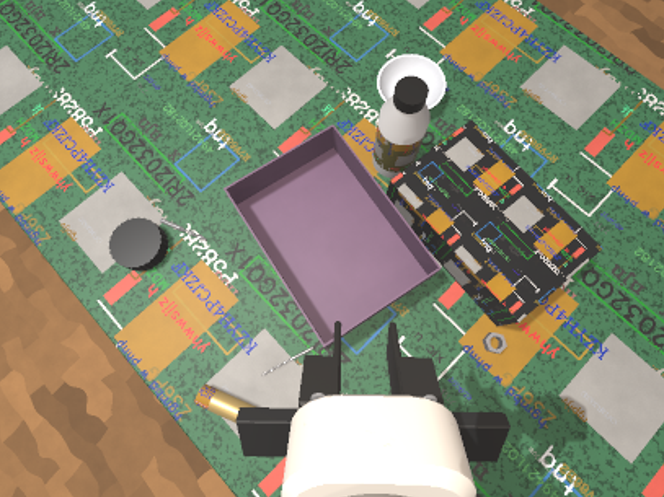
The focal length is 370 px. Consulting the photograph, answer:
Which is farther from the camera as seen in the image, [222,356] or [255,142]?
[255,142]

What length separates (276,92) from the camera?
1.580 ft

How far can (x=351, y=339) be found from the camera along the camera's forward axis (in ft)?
1.29

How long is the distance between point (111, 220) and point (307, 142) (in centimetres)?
24.5

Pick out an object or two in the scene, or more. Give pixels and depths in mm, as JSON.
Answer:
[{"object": "bowl", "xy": [411, 69], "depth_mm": 476}, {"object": "box", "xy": [490, 224], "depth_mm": 371}, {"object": "cap", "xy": [139, 245], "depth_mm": 409}, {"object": "battery", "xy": [219, 403], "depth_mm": 359}, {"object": "tray", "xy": [332, 233], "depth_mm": 424}, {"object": "bottle", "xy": [402, 127], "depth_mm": 357}]

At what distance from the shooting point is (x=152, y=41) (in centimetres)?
50.8

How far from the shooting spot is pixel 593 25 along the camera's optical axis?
1.30 metres

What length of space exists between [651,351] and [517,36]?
0.41 metres

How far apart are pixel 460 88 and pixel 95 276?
1.605 ft

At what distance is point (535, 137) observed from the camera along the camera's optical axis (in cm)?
45.6

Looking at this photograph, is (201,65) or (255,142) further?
(201,65)

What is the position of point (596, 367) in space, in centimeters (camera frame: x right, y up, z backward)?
(27.2, -12.3, -38.1)

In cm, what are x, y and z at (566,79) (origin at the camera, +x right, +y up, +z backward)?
(29.6, 21.3, -47.8)

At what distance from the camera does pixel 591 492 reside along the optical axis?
0.35m

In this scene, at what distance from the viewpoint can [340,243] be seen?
1.380 ft

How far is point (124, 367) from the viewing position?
3.340ft

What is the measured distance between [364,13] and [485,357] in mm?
462
